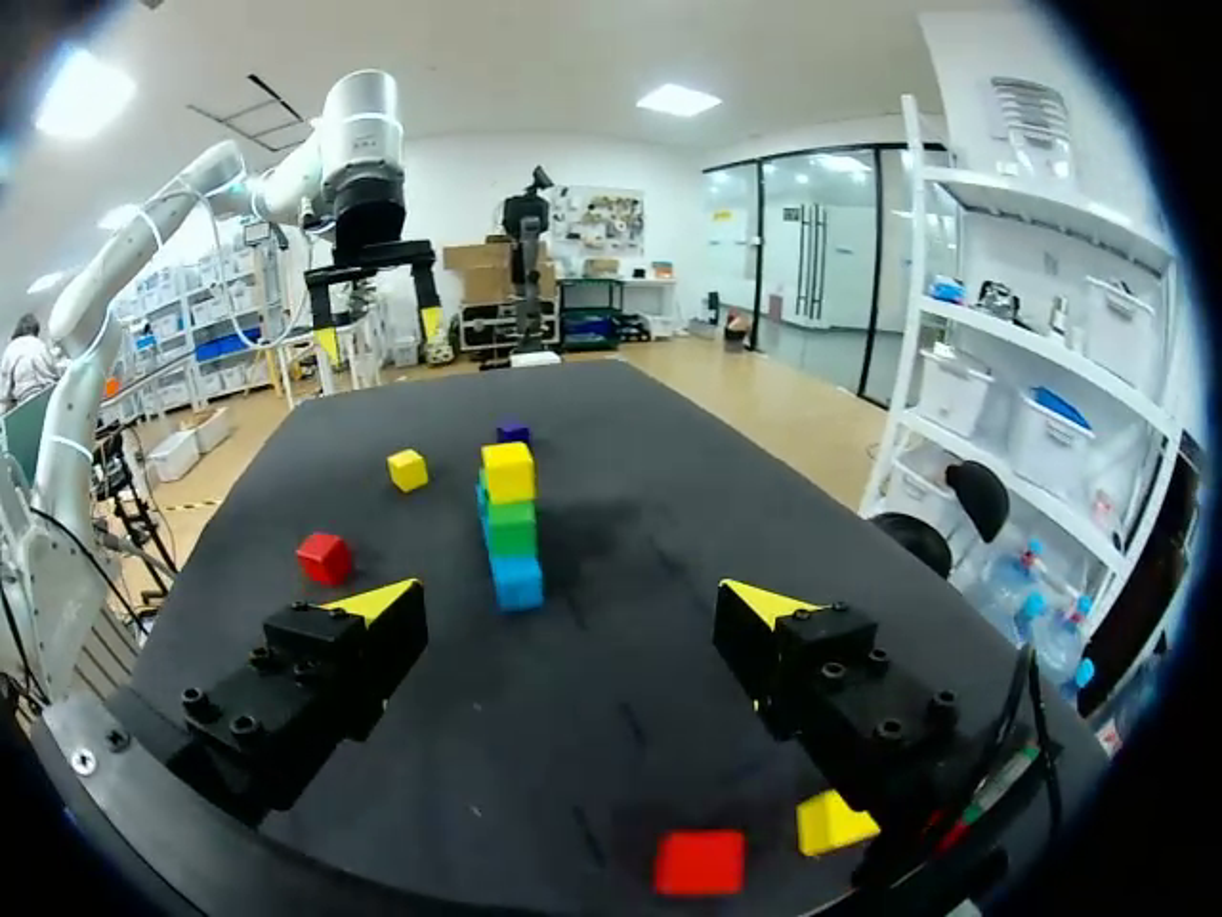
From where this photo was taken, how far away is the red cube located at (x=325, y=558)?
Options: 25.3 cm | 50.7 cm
25.3 cm
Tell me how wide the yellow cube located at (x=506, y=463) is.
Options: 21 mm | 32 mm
32 mm
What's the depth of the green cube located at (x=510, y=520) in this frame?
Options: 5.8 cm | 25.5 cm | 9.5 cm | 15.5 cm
25.5 cm
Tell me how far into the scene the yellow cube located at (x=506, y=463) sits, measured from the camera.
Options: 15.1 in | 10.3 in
10.3 in
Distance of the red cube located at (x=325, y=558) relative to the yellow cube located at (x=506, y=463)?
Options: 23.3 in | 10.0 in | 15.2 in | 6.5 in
6.5 in
